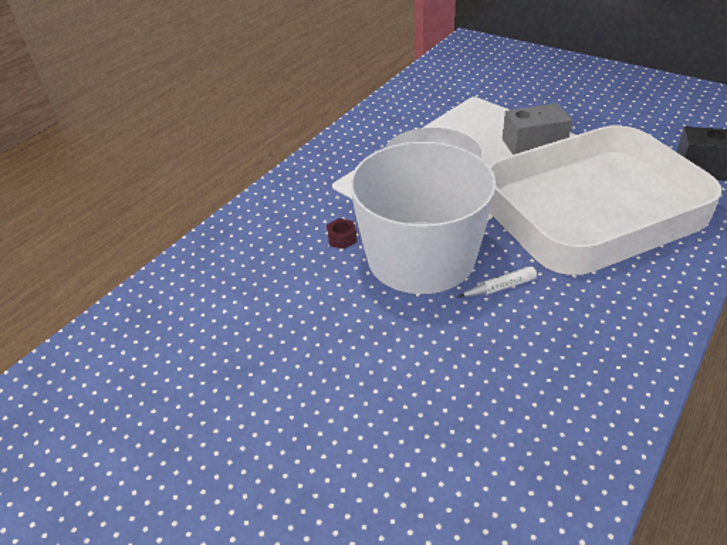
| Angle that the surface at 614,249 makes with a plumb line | 0° |
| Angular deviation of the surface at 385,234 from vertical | 6° |
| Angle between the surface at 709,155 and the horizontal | 90° |
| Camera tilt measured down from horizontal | 43° |
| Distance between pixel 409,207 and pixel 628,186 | 33 cm |
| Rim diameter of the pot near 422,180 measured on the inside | 17 cm |
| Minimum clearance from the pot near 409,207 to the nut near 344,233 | 2 cm |
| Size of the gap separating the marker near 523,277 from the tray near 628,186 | 2 cm |
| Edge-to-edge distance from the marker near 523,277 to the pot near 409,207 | 2 cm |
